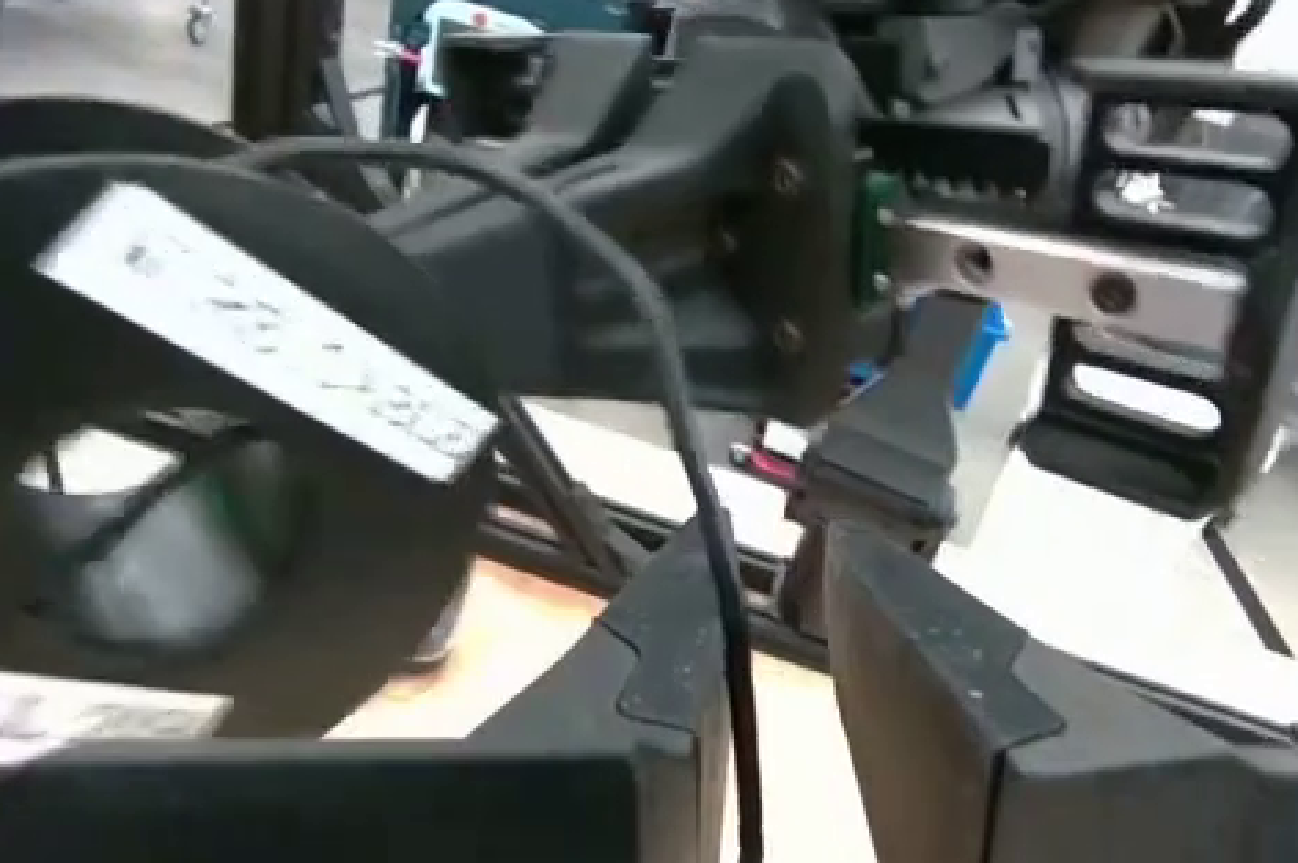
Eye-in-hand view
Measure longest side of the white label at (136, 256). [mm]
Around 40 mm

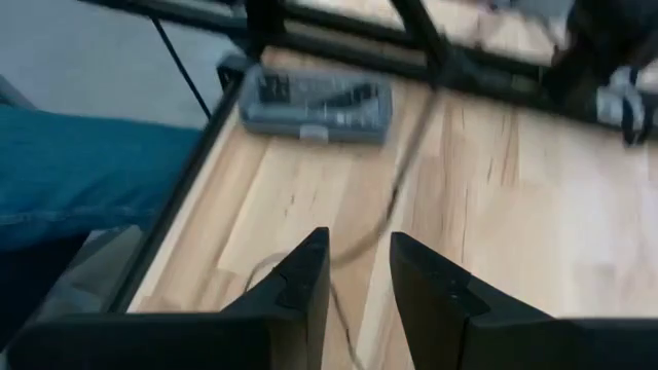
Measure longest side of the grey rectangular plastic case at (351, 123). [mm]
Around 154 mm

